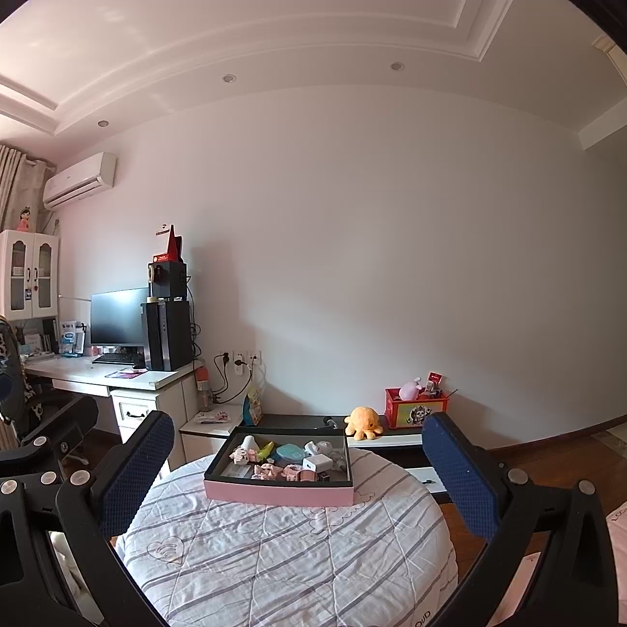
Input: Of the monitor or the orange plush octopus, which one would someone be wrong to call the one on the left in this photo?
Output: the orange plush octopus
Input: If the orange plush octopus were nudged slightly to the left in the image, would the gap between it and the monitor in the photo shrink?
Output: yes
